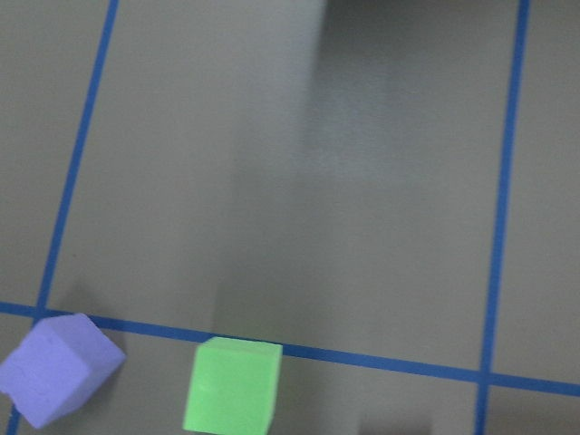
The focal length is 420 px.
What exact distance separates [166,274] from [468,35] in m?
0.347

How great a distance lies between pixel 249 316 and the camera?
1.181ft

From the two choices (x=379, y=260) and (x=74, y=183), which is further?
(x=74, y=183)

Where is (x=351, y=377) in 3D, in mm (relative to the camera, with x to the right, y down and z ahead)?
(50, 134, 345)

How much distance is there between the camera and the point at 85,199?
389 millimetres

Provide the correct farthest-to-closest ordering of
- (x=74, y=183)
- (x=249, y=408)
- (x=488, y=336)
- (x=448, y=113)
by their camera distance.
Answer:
1. (x=74, y=183)
2. (x=448, y=113)
3. (x=488, y=336)
4. (x=249, y=408)

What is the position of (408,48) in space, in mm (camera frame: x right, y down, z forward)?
(108, -153, 381)

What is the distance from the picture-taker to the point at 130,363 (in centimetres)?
36.4

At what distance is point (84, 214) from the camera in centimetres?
38.7

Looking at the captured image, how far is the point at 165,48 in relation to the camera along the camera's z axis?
15.83 inches

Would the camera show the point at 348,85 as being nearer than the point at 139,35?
Yes

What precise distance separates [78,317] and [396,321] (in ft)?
0.884

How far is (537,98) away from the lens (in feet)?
1.191

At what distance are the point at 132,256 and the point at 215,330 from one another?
0.331ft

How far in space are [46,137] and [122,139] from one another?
76mm

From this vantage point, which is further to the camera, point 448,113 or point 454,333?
point 448,113

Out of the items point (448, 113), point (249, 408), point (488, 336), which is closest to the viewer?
point (249, 408)

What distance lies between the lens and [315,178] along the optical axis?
1.219 feet

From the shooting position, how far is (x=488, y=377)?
13.29 inches

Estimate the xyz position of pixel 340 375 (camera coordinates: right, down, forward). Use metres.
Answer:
(0.042, 0.132, 0.346)

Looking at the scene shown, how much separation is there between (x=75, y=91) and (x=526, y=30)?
1.390 feet

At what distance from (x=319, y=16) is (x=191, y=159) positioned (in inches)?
7.11

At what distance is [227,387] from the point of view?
0.281 meters
